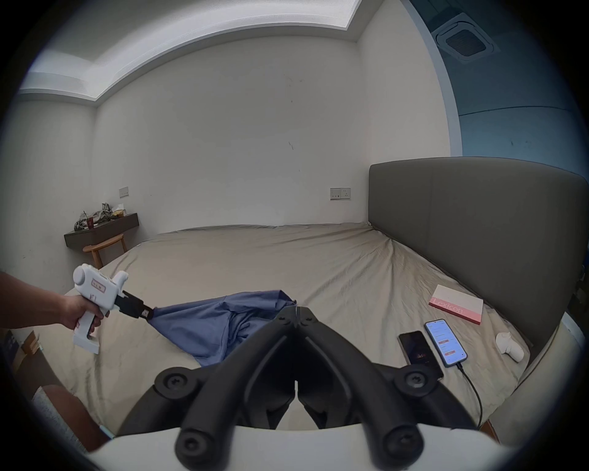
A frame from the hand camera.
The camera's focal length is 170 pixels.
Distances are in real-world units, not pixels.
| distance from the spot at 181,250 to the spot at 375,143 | 1624 mm |
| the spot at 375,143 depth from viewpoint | 1180 mm |
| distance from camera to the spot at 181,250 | 966 mm |
